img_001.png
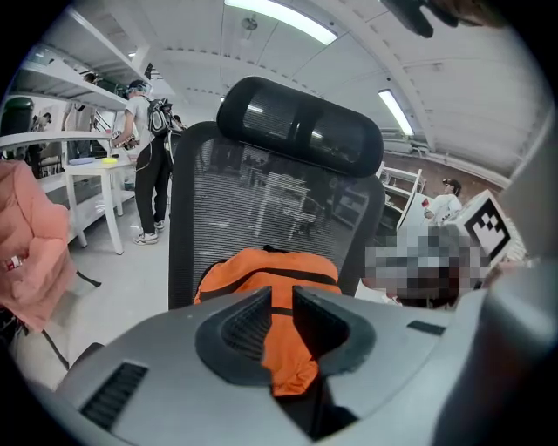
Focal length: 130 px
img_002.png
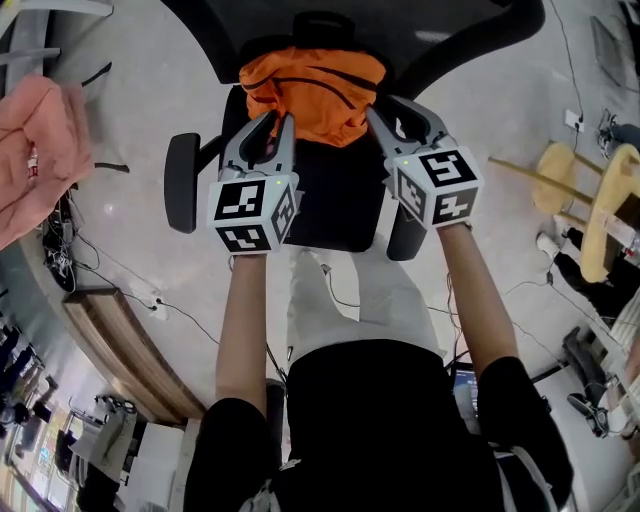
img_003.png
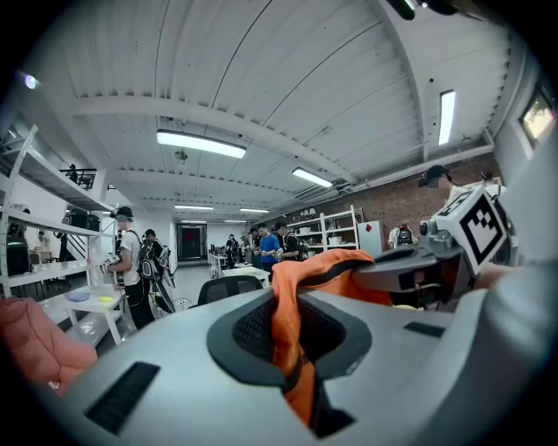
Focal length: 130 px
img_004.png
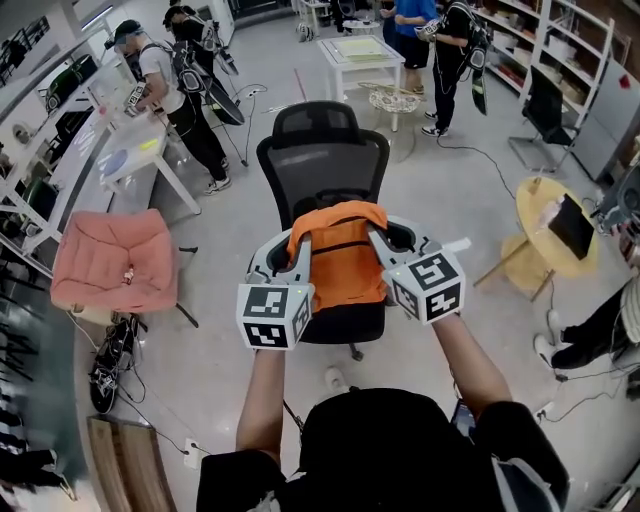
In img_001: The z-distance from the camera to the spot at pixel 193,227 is 23.6 cm.
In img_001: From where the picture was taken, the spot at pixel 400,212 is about 227.3 cm away.
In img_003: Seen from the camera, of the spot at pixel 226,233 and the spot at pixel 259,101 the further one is the spot at pixel 226,233.
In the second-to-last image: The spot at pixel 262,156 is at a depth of 242.7 cm.
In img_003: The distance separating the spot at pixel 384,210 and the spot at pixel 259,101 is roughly 367.2 cm.
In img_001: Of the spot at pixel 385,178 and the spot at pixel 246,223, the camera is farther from the spot at pixel 385,178.
